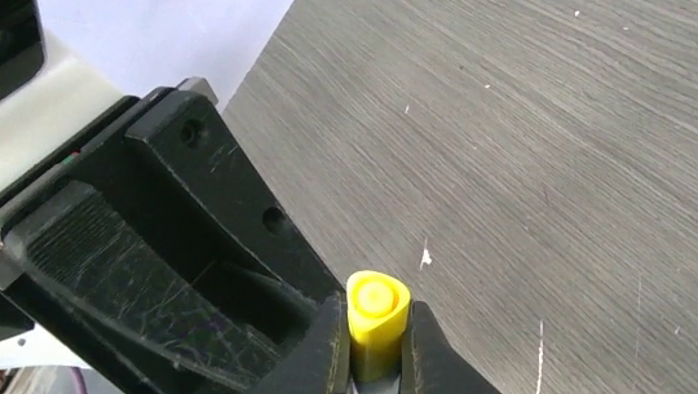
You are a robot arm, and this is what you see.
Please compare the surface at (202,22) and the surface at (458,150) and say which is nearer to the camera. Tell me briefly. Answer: The surface at (458,150).
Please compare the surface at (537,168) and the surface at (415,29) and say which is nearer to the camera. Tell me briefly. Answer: The surface at (537,168).
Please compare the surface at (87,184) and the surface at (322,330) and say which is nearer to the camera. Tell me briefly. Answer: The surface at (322,330).
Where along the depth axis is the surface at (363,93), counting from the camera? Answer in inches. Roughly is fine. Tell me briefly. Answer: Estimated at 19 inches.
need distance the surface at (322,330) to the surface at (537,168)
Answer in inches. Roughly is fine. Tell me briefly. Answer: About 11 inches, straight-line.
